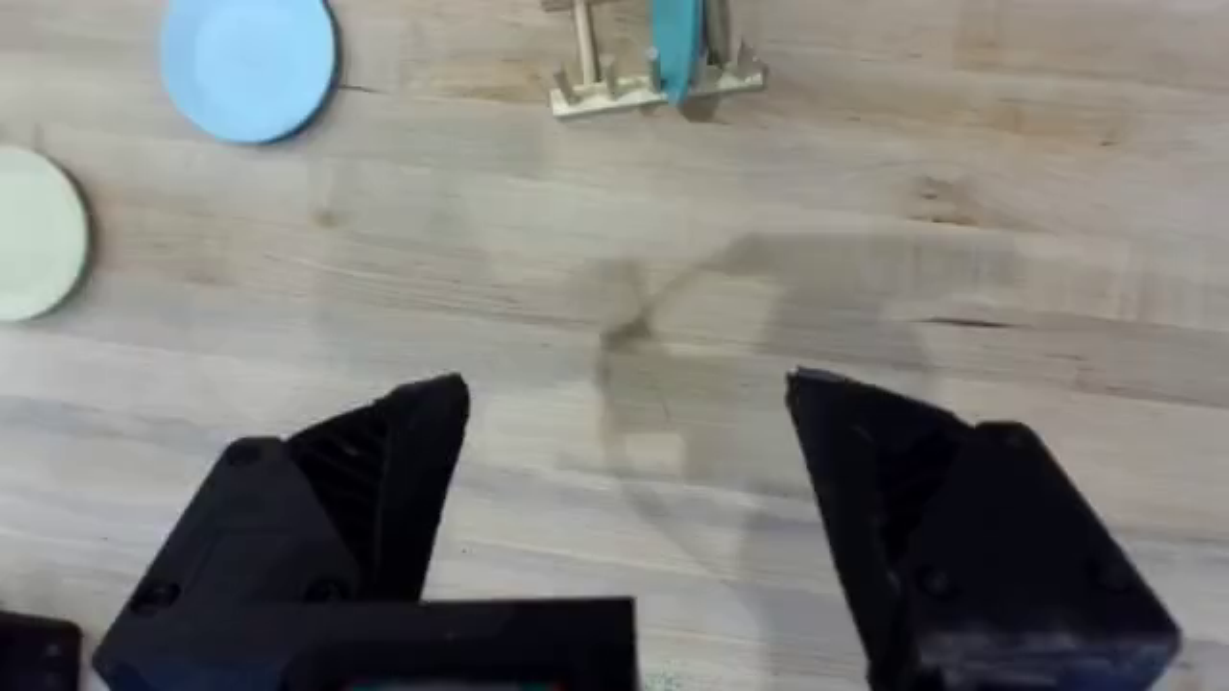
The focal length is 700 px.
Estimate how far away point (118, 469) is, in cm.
47.3
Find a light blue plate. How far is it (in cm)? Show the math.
Pixel: (250, 48)
Opposite edges: (162, 71), (333, 71)
Size in pixels = 333 - 162 = 171 px
Physical size ≈ 11.3 cm
Depth = focal length · physical size / size in pixels = 700 · 11.3 / 171 = 46.3 cm
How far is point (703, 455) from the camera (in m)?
0.443
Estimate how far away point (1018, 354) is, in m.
0.425
